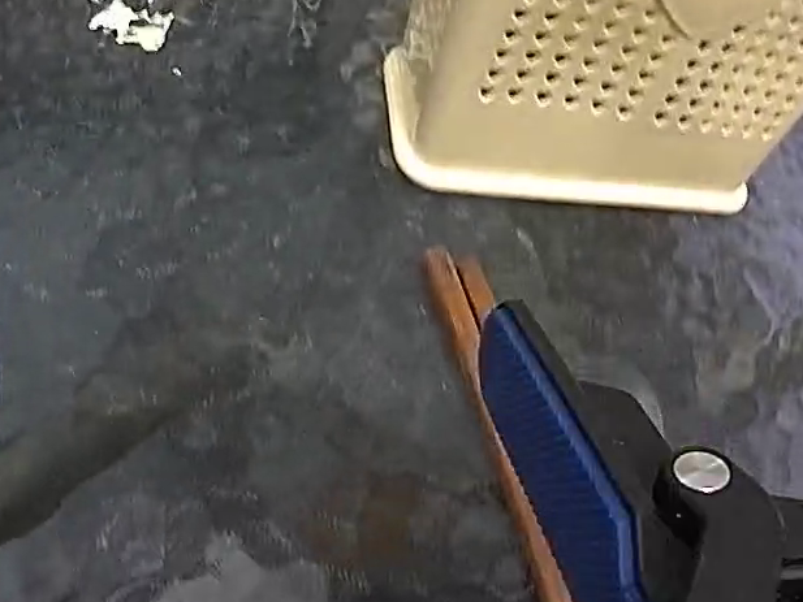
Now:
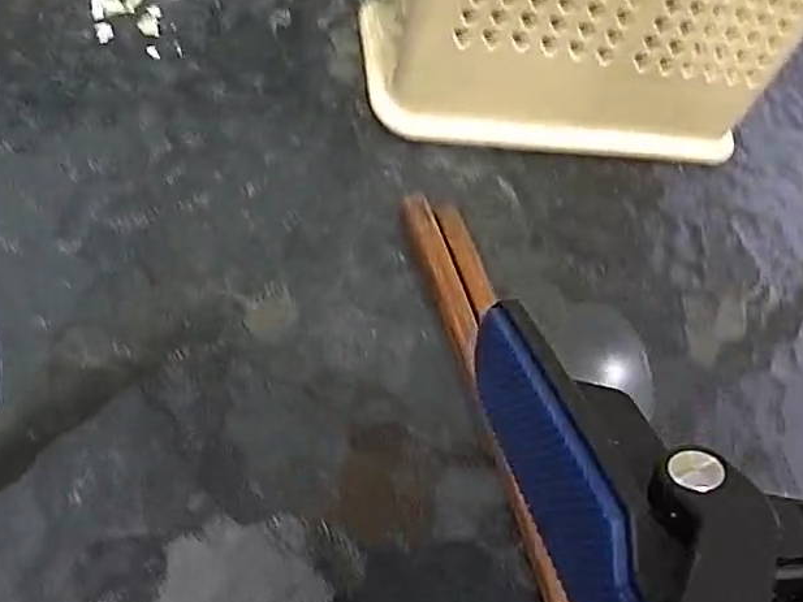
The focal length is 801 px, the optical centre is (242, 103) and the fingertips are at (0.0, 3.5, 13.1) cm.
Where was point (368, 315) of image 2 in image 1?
[388, 365]
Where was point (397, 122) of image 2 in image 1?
[420, 174]
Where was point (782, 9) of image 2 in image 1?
[800, 67]
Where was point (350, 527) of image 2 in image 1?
[368, 572]
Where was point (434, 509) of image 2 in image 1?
[450, 553]
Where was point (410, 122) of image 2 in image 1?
[433, 174]
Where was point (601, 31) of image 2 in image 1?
[623, 89]
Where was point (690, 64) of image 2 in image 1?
[708, 120]
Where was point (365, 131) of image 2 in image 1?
[387, 182]
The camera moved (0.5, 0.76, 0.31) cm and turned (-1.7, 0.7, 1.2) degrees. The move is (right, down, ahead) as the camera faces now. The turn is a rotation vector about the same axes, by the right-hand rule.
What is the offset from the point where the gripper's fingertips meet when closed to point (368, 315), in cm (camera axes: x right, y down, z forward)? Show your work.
In image 1: (388, 365)
Lens distortion: too large to triangulate
Estimated depth: about 19.6 cm
Right of the camera: about 3.2 cm
Down from the camera: about 5.4 cm
Offset = (right, down, depth) - fingertips = (3.2, 5.4, 19.6) - (0.0, 3.5, 13.1) = (3.2, 1.9, 6.5) cm
Would closing now pinch that exact spot? no
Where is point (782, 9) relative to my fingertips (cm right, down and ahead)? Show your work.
In image 1: (800, 67)
Lens distortion: too large to triangulate
Estimated depth: about 19.5 cm
Right of the camera: about 15.9 cm
Down from the camera: about -2.7 cm
Offset = (right, down, depth) - fingertips = (15.9, -2.7, 19.5) - (0.0, 3.5, 13.1) = (15.9, -6.2, 6.4) cm
Would closing now pinch that exact spot? no
